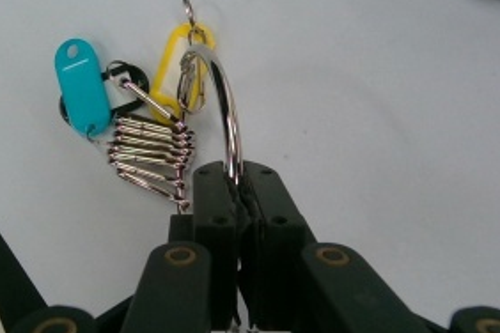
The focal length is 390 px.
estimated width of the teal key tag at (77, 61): 0.02 m.
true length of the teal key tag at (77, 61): 0.05 m.
